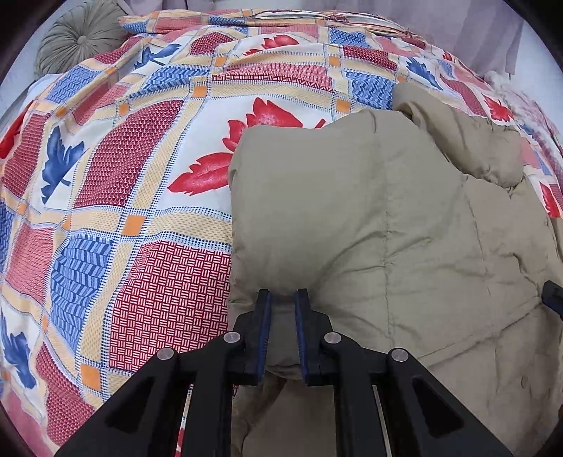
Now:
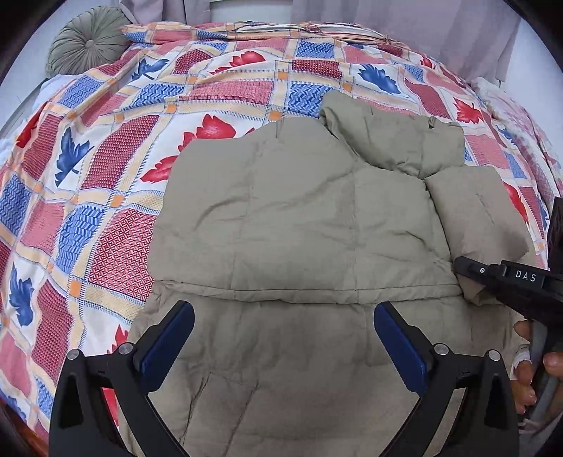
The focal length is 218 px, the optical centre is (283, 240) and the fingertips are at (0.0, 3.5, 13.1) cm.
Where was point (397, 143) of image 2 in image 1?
[482, 149]
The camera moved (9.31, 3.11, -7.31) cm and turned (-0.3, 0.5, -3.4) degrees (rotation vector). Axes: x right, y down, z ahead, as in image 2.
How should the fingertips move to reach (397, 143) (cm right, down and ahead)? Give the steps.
Match in image 1: (482, 149)
Lens distortion: too large to triangulate
Depth by eye ~ 23.2 cm
Right of the camera ~ 14.6 cm
Down from the camera ~ -12.5 cm
Offset = (right, down, depth) - fingertips = (14.6, -12.5, 23.2) - (0.0, 3.5, 13.1) = (14.6, -16.0, 10.1) cm
Between the fingers? no
